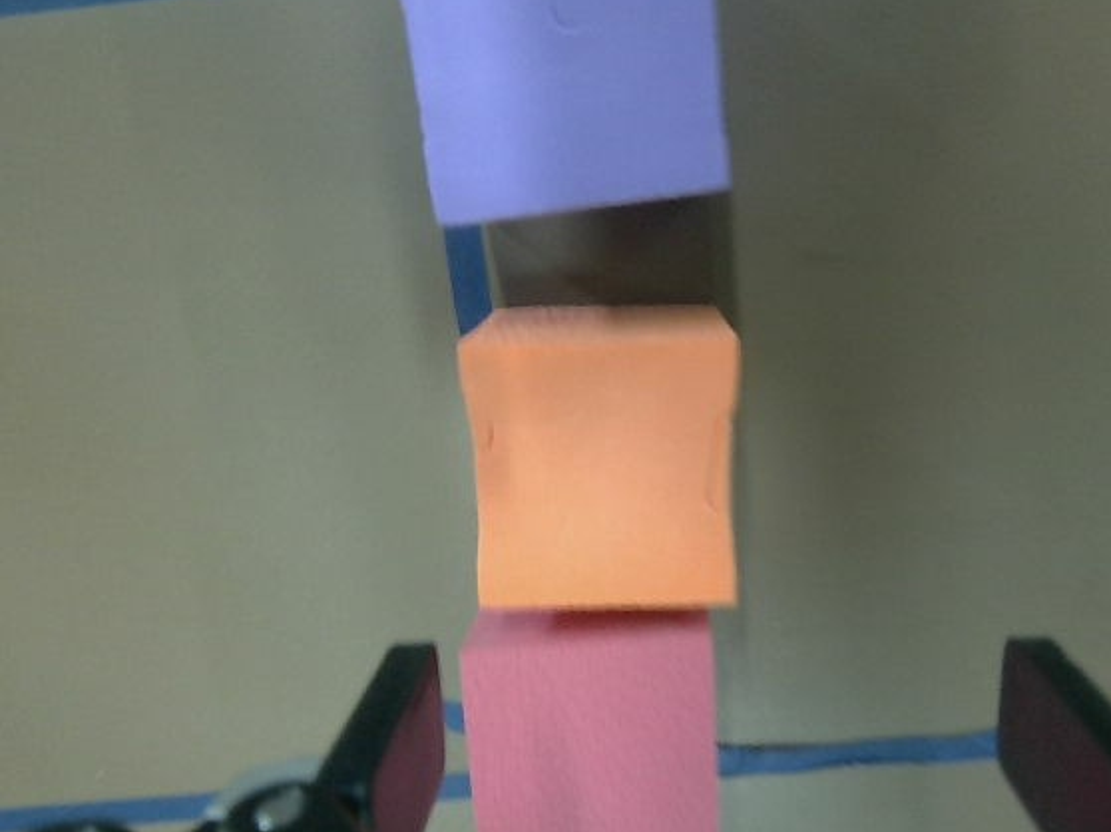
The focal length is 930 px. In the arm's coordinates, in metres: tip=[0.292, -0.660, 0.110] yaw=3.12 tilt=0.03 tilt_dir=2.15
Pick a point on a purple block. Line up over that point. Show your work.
Purple block: at (568, 76)
Going straight down, the gripper lands at: (705, 554)
Gap right in the picture ~ -0.026 m
Gap up in the picture ~ 0.101 m
Picture right, in the arm's axes = (cos(yaw), sin(yaw)) = (cos(3.12), sin(3.12)) = (-1.000, 0.022)
Picture up, in the arm's axes = (-sin(yaw), cos(yaw)) = (-0.022, -1.000)
Move = gap right * picture right + gap up * picture up = -0.026 * (-1.000, 0.022) + 0.101 * (-0.022, -1.000) = (0.024, -0.102) m
Target = tip + move = (0.292, -0.660) + (0.024, -0.102) = (0.316, -0.762) m
Distance to move = sqrt(0.024**2 + (-0.102)**2) = 0.105 m
Lined up to begin with (within 0.02 m)? 0.105 >= 0.02, so no
